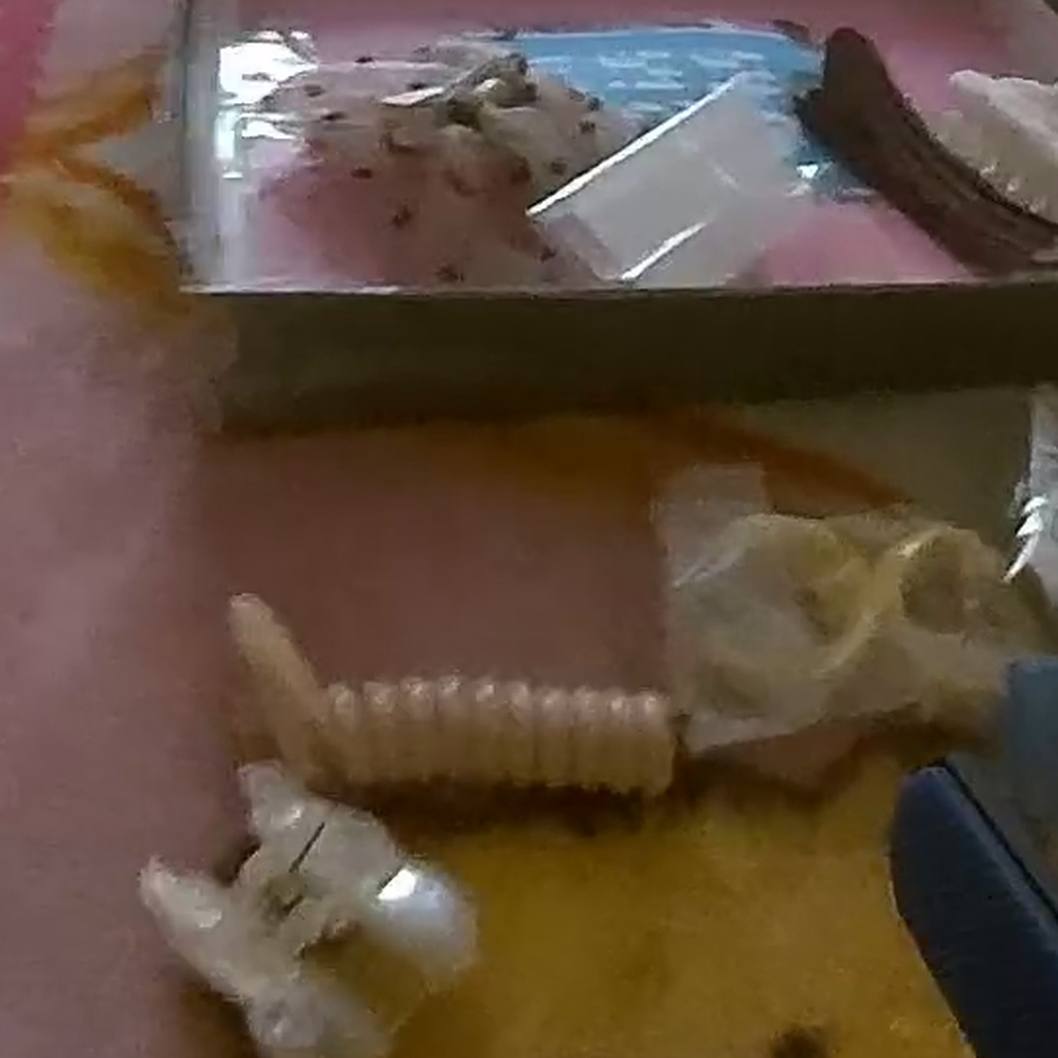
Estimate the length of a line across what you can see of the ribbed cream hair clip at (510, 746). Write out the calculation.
True size ≈ 7.2 cm
Edge pixels: (247, 686), (671, 784)
Size in the image = √((671 − 247)² + (784 − 686)²) = 435 px
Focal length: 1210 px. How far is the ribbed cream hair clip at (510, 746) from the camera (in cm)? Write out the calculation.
Distance = focal length × true size / size in the image = 1210 × 7.2 / 435 = 20.0 cm
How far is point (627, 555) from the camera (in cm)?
23.7
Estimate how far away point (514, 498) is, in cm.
24.5
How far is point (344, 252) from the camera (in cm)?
29.2
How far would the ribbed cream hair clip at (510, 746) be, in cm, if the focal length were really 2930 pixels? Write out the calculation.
Distance = focal length × true size / size in the image = 2930 × 7.2 / 435 = 48.5 cm
